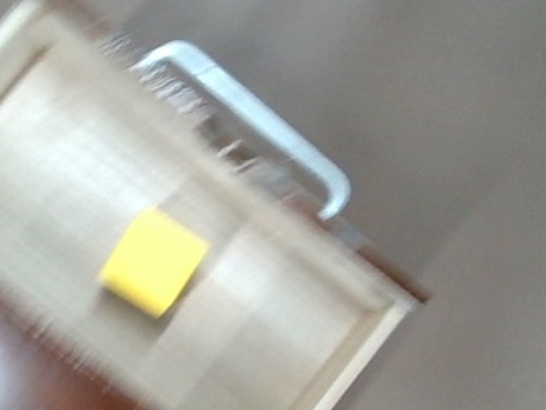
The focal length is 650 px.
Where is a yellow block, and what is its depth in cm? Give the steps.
Pixel: (158, 254)
Opposite edges: (129, 300), (177, 224)
Size in the image = sqrt((177 - 129)**2 + (300 - 224)**2) = 90 px
Real size ~ 6.4 cm
Distance from the camera = focal length * real size / size in the image = 650 * 6.4 / 90 = 46.2 cm
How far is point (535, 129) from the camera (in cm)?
60.4
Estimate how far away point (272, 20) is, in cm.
58.8
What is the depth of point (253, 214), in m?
0.467
